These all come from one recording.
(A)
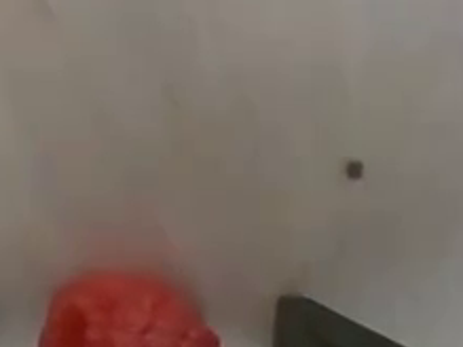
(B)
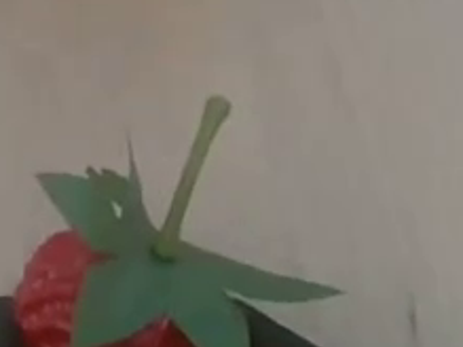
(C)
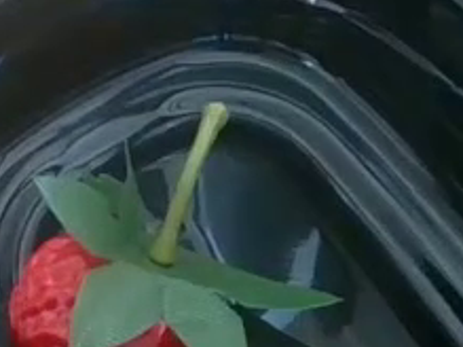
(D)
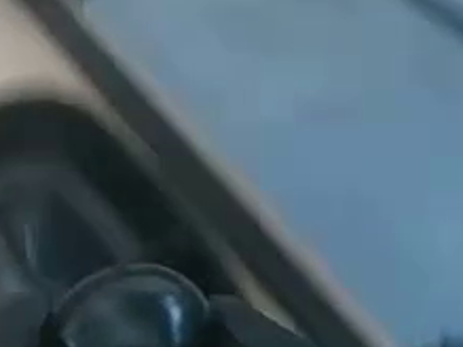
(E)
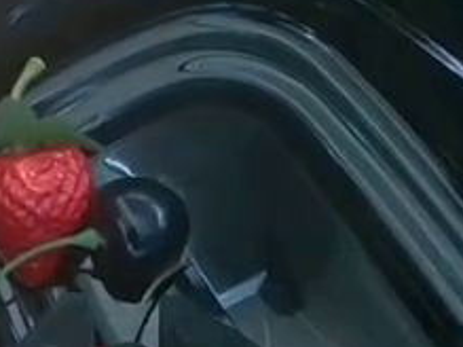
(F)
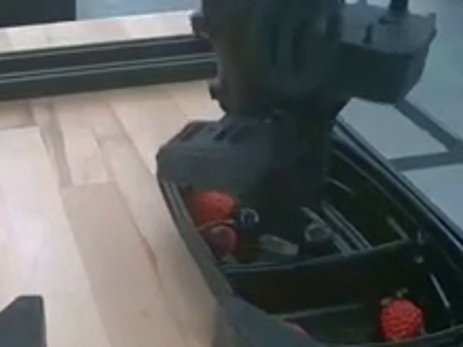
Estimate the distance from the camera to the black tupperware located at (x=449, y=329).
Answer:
432 mm
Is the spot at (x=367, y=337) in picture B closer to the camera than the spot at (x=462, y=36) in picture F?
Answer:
yes
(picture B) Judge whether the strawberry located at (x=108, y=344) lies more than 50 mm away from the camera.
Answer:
yes
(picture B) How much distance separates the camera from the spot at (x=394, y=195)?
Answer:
129 mm
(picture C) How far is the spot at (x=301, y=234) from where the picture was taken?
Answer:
158 mm
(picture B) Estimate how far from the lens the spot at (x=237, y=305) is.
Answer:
96 mm
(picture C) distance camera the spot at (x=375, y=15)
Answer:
159 mm
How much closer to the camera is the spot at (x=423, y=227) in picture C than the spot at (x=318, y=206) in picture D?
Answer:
1281 mm
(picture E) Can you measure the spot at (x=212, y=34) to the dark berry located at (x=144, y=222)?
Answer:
55 mm
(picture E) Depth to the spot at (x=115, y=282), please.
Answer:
140 mm
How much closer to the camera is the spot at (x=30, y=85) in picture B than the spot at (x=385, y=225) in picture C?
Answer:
31 mm
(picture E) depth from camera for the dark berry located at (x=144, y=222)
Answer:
140 mm
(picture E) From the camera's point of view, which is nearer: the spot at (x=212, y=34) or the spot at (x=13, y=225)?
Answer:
the spot at (x=13, y=225)
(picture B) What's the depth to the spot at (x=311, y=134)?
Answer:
132 mm
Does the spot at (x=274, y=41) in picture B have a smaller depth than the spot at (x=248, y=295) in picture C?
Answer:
no
